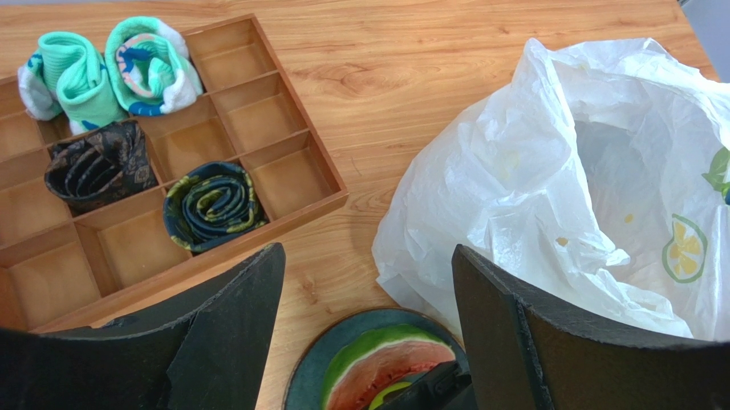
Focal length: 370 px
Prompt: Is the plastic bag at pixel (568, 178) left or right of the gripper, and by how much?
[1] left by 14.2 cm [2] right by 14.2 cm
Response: 2

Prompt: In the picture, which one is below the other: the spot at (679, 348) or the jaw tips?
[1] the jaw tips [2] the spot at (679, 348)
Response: 2

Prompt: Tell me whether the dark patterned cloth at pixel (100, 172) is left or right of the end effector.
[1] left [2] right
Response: 1

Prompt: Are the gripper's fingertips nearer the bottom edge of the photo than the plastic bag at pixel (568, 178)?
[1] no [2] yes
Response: 2

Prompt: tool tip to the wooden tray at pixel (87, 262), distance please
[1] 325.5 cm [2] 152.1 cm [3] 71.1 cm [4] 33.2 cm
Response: 4

